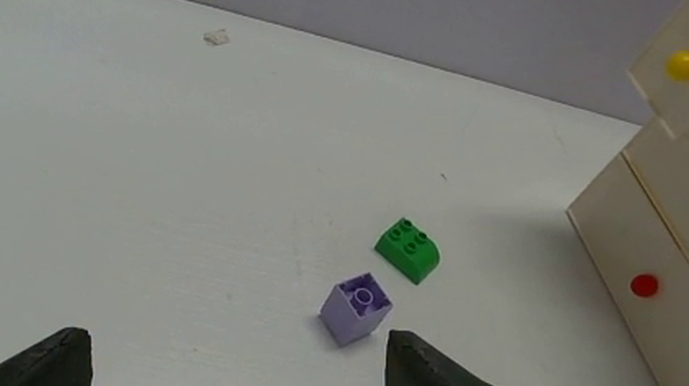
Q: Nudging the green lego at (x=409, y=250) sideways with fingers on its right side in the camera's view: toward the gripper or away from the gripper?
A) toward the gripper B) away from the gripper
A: A
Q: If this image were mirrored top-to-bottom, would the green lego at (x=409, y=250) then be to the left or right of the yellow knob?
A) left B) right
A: A
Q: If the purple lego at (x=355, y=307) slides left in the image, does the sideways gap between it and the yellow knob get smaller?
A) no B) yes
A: A
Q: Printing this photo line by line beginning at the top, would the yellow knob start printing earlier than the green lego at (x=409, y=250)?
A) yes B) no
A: A
